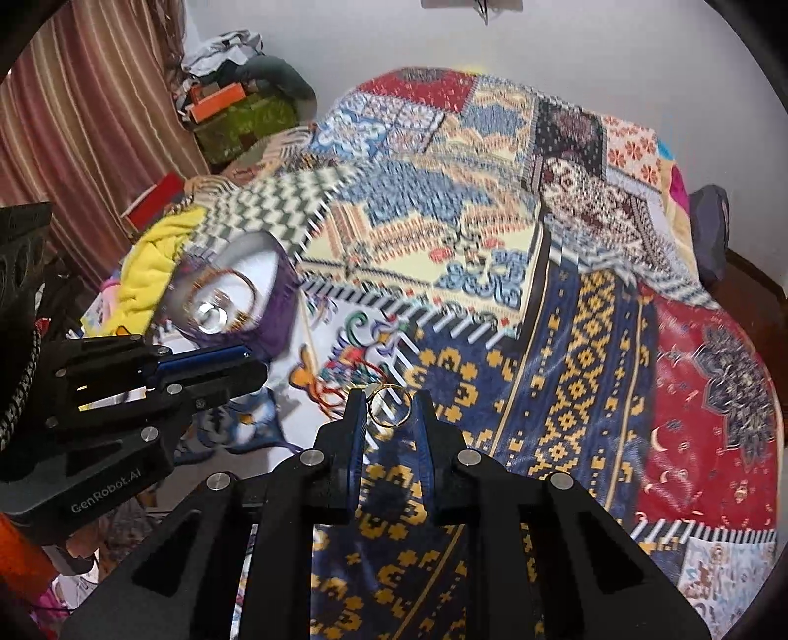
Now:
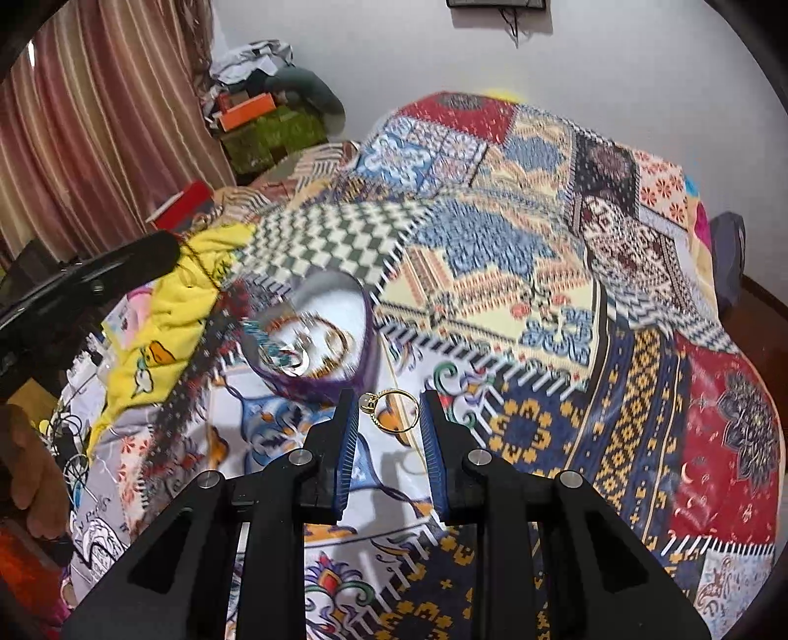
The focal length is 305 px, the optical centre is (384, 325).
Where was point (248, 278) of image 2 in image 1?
[190, 251]
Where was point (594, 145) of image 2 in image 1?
[558, 110]
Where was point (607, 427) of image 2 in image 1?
[550, 381]
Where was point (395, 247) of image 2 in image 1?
[320, 206]
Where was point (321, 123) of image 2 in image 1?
[293, 110]
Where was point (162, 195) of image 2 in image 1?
[137, 190]
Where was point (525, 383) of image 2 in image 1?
[442, 329]
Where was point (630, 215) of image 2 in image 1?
[596, 176]
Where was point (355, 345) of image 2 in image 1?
[261, 297]
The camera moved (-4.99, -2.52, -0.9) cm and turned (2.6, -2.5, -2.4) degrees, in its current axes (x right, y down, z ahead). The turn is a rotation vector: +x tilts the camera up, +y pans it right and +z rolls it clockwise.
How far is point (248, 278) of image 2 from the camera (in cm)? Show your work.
Same point in image 1: (190, 251)
Lens distortion: too large to triangulate
Depth by eye ≈ 28.9 cm
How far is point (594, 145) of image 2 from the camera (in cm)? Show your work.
Same point in image 1: (558, 110)
Lens distortion: too large to triangulate
Depth by eye ≈ 43.1 cm
